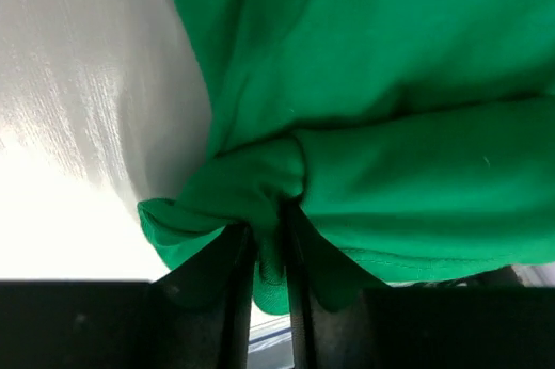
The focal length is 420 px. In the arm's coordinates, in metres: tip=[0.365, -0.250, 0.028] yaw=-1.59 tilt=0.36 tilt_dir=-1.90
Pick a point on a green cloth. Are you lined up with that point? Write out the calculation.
Green cloth: pixel (386, 41)
Spot straight below the gripper: (258, 180)
Offset right in the image ≈ 0.036 m
Offset up in the image ≈ 0.059 m
Image right, in the arm's axes = (cos(yaw), sin(yaw)) = (cos(-1.59), sin(-1.59)) = (-0.019, -1.000)
Image up, in the arm's axes = (-sin(yaw), cos(yaw)) = (1.000, -0.019)
Move = offset right * image right + offset up * image up = 0.036 * (-0.019, -1.000) + 0.059 * (1.000, -0.019) = (0.058, -0.037) m
Goal = tip + move = (0.365, -0.250) + (0.058, -0.037) = (0.423, -0.287) m
Distance to move = sqrt(0.058^2 + (-0.037)^2) = 0.069 m
Lined up (within 0.02 m)? 0.069 >= 0.02, so no
